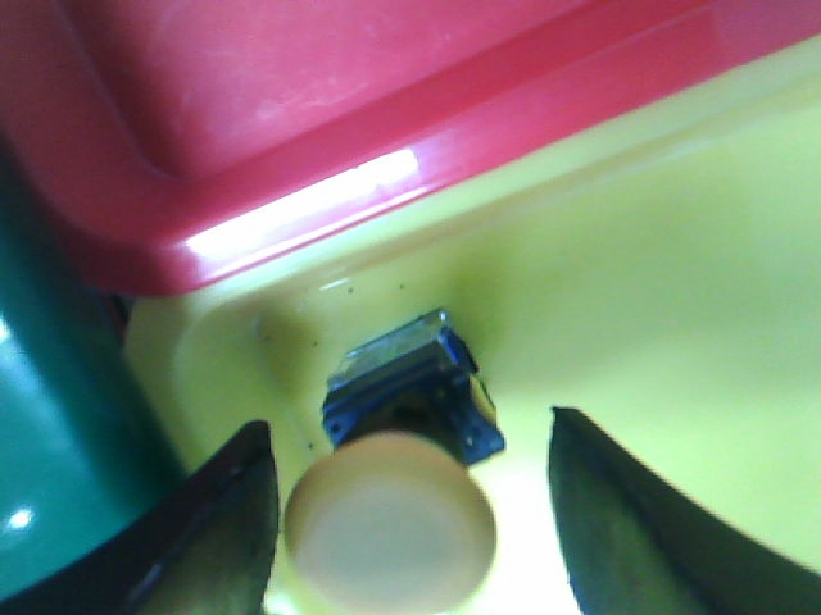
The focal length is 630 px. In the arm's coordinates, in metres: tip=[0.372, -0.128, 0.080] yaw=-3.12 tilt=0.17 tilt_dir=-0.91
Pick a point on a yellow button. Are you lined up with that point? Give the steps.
Yellow button: at (393, 531)
Spot straight below the gripper: (422, 465)
Error right in the image ~ -0.004 m
Error up in the image ~ -0.007 m
Image right, in the arm's axes = (cos(yaw), sin(yaw)) = (cos(-3.12), sin(-3.12)) = (-1.000, -0.022)
Image up, in the arm's axes = (-sin(yaw), cos(yaw)) = (0.022, -1.000)
Move = error right * image right + error up * image up = -0.004 * (-1.000, -0.022) + (-0.007) * (0.022, -1.000) = (0.004, 0.007) m
Target = tip + move = (0.372, -0.128) + (0.004, 0.007) = (0.376, -0.121) m
Length of the move = sqrt(0.004**2 + 0.007**2) = 0.008 m
Lined up (within 0.02 m)? 0.008 < 0.02, so yes
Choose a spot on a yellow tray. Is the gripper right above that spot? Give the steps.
Yellow tray: at (666, 244)
Spot straight below the gripper: (422, 465)
Error right in the image ~ 0.060 m
Error up in the image ~ 0.031 m
Image right, in the arm's axes = (cos(yaw), sin(yaw)) = (cos(-3.12), sin(-3.12)) = (-1.000, -0.022)
Image up, in the arm's axes = (-sin(yaw), cos(yaw)) = (0.022, -1.000)
Move = error right * image right + error up * image up = 0.060 * (-1.000, -0.022) + 0.031 * (0.022, -1.000) = (-0.059, -0.032) m
Target = tip + move = (0.372, -0.128) + (-0.059, -0.032) = (0.313, -0.160) m
Length of the move = sqrt((-0.059)**2 + (-0.032)**2) = 0.067 m
Lined up (within 0.02 m)? 0.067 >= 0.02, so no
